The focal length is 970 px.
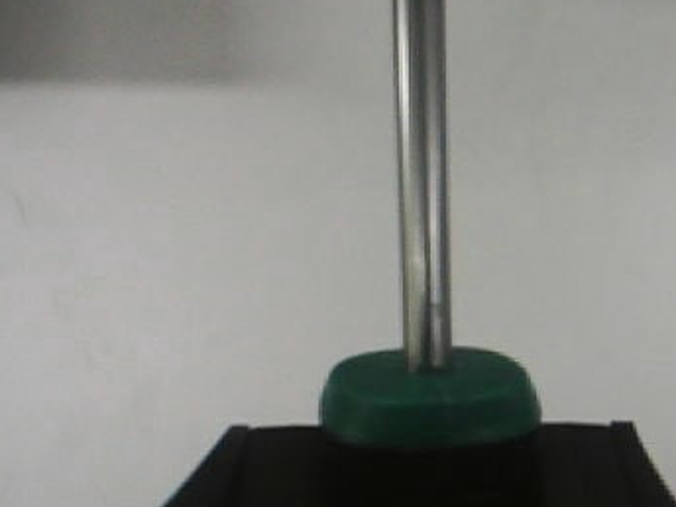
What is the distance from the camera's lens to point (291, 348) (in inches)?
16.07

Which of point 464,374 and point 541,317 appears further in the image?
point 541,317

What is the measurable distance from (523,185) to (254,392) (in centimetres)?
15.7

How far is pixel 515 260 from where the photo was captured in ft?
1.41

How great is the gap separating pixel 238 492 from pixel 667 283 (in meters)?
0.36

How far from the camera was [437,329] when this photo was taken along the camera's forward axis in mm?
105

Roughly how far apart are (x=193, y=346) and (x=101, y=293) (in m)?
0.05

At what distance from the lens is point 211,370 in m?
0.40

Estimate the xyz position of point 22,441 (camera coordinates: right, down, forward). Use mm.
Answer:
(-120, 72, 388)

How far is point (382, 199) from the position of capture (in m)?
0.45

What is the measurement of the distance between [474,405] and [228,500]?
0.03 metres

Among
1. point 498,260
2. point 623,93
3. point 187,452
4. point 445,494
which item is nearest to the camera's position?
point 445,494

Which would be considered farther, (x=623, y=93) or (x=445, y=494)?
(x=623, y=93)

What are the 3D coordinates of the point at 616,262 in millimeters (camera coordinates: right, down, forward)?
(125, 4, 429)

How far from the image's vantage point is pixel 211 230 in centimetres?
43.5

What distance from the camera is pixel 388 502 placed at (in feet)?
0.31

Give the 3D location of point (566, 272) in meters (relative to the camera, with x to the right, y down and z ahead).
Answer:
(0.102, 0.008, 0.426)

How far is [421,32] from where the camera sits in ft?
0.37

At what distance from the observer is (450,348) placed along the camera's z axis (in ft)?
0.35

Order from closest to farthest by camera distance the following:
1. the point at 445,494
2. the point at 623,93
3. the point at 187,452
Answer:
the point at 445,494, the point at 187,452, the point at 623,93

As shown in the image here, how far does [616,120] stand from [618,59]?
39 millimetres

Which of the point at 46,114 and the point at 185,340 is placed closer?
the point at 185,340

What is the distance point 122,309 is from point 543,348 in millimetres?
178
